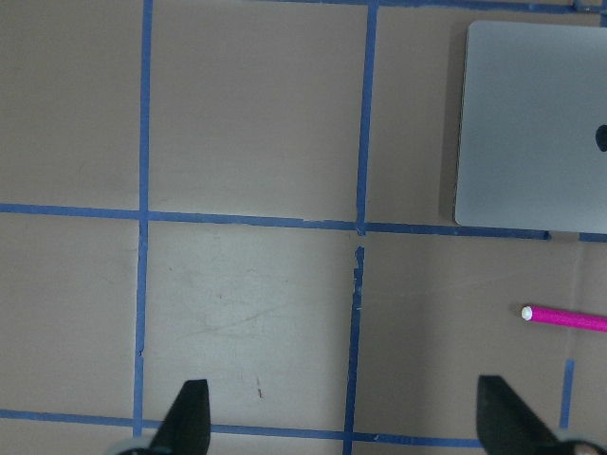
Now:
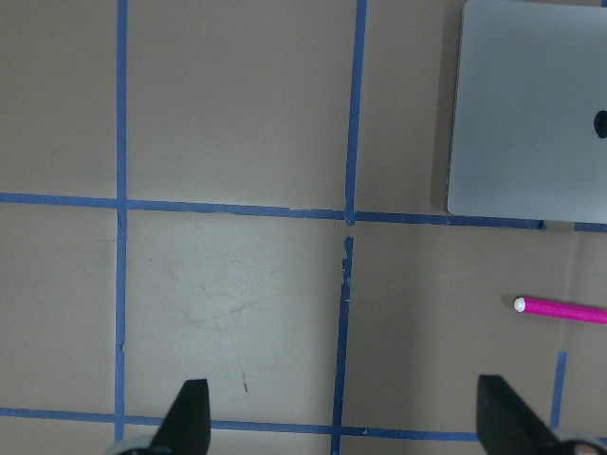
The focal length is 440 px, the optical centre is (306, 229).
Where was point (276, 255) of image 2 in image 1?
[290, 264]
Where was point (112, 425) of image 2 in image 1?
[130, 429]
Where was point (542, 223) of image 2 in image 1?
[547, 233]
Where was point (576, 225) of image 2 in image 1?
[580, 235]
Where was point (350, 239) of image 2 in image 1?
[361, 249]
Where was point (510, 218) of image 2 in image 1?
[516, 229]
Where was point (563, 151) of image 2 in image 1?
[567, 164]
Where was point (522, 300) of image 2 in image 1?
[529, 308]
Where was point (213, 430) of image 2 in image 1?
[226, 434]
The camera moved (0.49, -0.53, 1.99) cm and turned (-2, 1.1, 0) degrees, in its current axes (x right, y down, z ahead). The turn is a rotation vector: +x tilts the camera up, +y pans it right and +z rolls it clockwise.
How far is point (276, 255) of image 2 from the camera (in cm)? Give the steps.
In image 1: (290, 264)
Lens distortion: small
Corrected for the turn = (290, 264) rotated by (2, -1.1, 0) degrees = (282, 249)
Disparity in x = 282 − 276 = 6 px, too small to triangulate
Depth by eye ≈ 47.0 cm
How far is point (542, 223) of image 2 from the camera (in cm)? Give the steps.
In image 1: (547, 233)
Lens distortion: small
Corrected for the turn = (547, 233) rotated by (2, -1.1, 0) degrees = (536, 218)
Disparity in x = 536 − 542 = -6 px, too small to triangulate
Depth by eye ≈ 46.5 cm
